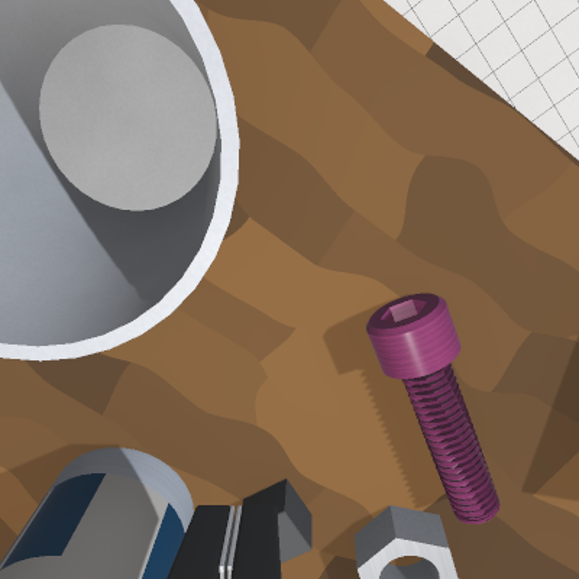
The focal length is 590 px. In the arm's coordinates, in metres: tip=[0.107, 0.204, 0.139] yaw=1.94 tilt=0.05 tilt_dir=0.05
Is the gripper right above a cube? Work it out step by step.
Cube: pixel (290, 518)
Going straight down, the gripper lands at: (265, 385)
Error right in the picture ≈ 0.008 m
Error up in the picture ≈ -0.040 m
Picture right, in the arm's axes = (cos(yaw), sin(yaw)) = (cos(1.94), sin(1.94)) = (-0.361, 0.933)
Picture up, in the arm's axes = (-sin(yaw), cos(yaw)) = (-0.933, -0.361)
Move = error right · picture right + error up · picture up = 0.008 · (-0.361, 0.933) + (-0.040) · (-0.933, -0.361) = (0.034, 0.022) m
Target = tip + move = (0.107, 0.204) + (0.034, 0.022) = (0.141, 0.226) m
Distance to move = √(0.034² + 0.022²) = 0.040 m
Lined up (within 0.02 m)? 0.040 ≥ 0.02, so no
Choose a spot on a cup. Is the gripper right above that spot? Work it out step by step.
Cup: pixel (29, 148)
Going straight down, the gripper lands at: (265, 385)
Error right in the picture ≈ -0.061 m
Error up in the picture ≈ 0.078 m
Picture right, in the arm's axes = (cos(yaw), sin(yaw)) = (cos(1.94), sin(1.94)) = (-0.361, 0.933)
Picture up, in the arm's axes = (-sin(yaw), cos(yaw)) = (-0.933, -0.361)
Move = error right · picture right + error up · picture up = -0.061 · (-0.361, 0.933) + 0.078 · (-0.933, -0.361) = (-0.051, -0.085) m
Target = tip + move = (0.107, 0.204) + (-0.051, -0.085) = (0.056, 0.119) m
Distance to move = √((-0.051)² + (-0.085)²) = 0.099 m
Lined up (within 0.02 m)? 0.099 ≥ 0.02, so no
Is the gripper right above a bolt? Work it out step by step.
Bolt: pixel (436, 397)
Going straight down, the gripper lands at: (265, 385)
Error right in the picture ≈ 0.053 m
Error up in the picture ≈ 0.006 m (measured parallel to the ground, though from here the point appears below the landing spot)
Picture right, in the arm's axes = (cos(yaw), sin(yaw)) = (cos(1.94), sin(1.94)) = (-0.361, 0.933)
Picture up, in the arm's axes = (-sin(yaw), cos(yaw)) = (-0.933, -0.361)
Move = error right · picture right + error up · picture up = 0.053 · (-0.361, 0.933) + 0.006 · (-0.933, -0.361) = (-0.025, 0.047) m
Target = tip + move = (0.107, 0.204) + (-0.025, 0.047) = (0.082, 0.251) m
Distance to move = √((-0.025)² + 0.047²) = 0.053 m
Lined up (within 0.02 m)? 0.053 ≥ 0.02, so no
